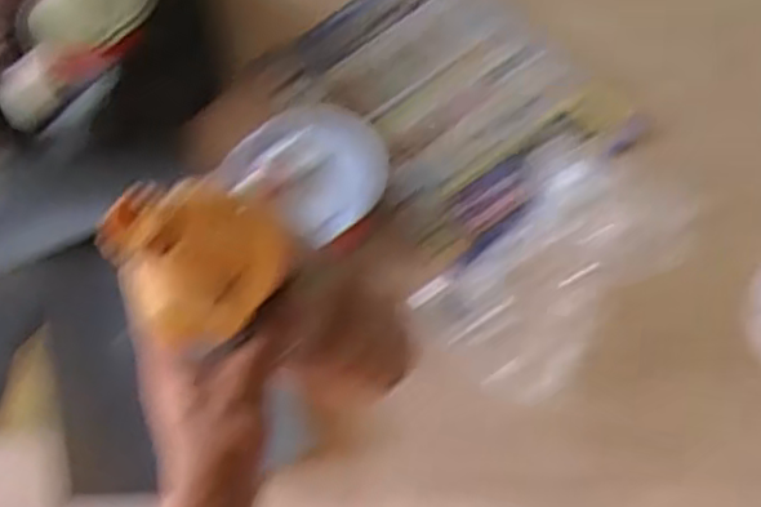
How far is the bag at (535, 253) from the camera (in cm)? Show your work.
Endpoints: (663, 188), (484, 389)
Physical size: about 23.6 cm
Size in the image = sqrt((663 - 484)^2 + (389 - 188)^2) = 269 px
Focal length: about 860 px
Depth = focal length * physical size / size in the image = 860 * 23.6 / 269 = 75.4 cm
